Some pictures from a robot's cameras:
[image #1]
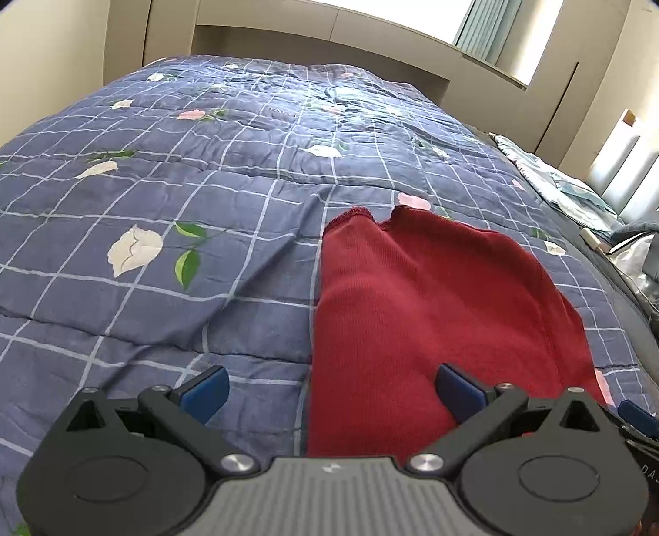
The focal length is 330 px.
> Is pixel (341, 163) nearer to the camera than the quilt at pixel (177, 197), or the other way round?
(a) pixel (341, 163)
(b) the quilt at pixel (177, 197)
(b) the quilt at pixel (177, 197)
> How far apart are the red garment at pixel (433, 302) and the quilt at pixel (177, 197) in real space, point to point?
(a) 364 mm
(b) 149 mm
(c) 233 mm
(c) 233 mm
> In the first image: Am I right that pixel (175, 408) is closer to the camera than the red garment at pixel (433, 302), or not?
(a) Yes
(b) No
(a) Yes
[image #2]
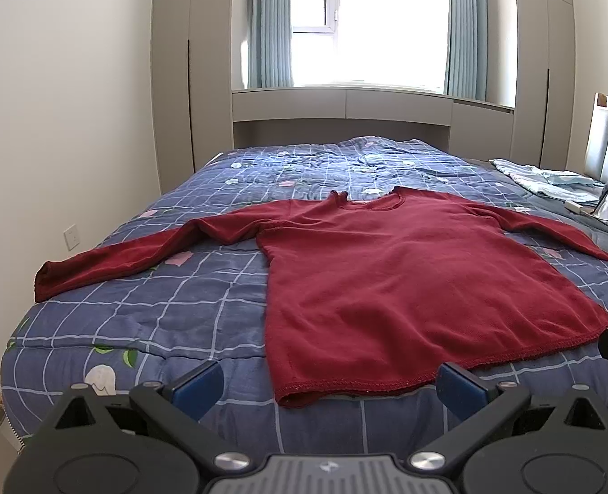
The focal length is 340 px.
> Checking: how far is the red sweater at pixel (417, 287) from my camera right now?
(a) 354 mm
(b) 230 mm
(a) 354 mm
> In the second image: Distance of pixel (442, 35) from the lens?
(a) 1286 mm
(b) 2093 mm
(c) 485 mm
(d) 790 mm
(b) 2093 mm
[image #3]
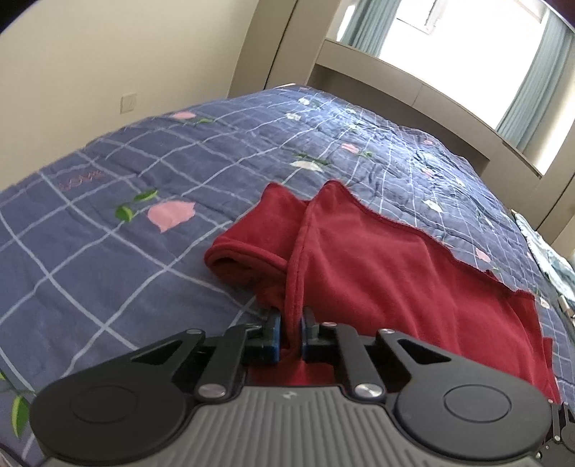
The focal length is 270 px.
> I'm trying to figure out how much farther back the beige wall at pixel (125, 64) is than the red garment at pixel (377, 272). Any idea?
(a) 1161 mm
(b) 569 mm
(b) 569 mm
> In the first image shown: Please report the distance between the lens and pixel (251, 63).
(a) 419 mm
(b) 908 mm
(b) 908 mm
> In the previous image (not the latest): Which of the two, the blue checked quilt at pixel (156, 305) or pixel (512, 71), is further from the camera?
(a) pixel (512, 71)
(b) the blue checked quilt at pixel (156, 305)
(a) pixel (512, 71)
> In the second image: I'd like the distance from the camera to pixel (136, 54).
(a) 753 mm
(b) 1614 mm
(b) 1614 mm
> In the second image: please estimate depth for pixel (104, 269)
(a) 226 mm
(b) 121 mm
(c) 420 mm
(c) 420 mm
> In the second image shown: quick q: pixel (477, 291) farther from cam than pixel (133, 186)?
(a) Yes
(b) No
(b) No
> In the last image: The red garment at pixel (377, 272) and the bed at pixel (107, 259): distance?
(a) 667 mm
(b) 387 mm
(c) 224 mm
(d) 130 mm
(c) 224 mm
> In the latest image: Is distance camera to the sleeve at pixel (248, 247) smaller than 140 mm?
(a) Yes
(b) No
(b) No
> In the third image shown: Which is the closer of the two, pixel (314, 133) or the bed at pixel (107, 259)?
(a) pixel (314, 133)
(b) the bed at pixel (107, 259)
(b) the bed at pixel (107, 259)
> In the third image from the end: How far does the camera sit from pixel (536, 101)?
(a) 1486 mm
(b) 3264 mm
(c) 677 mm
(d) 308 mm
(a) 1486 mm
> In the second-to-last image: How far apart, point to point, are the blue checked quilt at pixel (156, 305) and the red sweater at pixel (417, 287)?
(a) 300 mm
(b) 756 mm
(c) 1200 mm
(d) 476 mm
(a) 300 mm
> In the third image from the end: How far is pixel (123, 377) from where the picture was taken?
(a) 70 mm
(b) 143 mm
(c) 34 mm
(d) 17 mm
(b) 143 mm
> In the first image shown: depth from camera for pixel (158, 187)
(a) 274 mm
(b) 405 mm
(a) 274 mm
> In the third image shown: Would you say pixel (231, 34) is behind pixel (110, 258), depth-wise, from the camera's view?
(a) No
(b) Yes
(b) Yes
